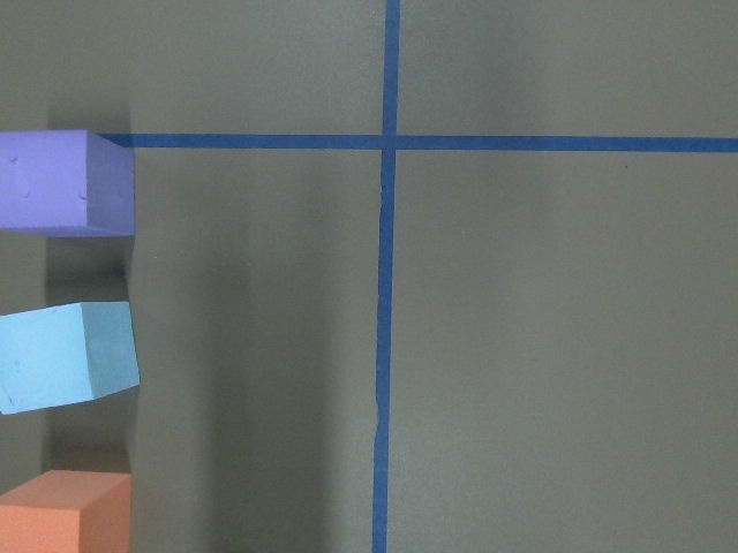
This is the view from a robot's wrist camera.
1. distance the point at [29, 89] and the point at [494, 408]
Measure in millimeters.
~411mm.
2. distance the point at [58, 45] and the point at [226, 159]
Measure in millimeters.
~154mm.
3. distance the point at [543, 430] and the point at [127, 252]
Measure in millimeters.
~323mm.
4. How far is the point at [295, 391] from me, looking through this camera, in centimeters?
~38.0cm.
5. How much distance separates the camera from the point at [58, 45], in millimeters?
~392mm.
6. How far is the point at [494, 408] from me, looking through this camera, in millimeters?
~374mm.
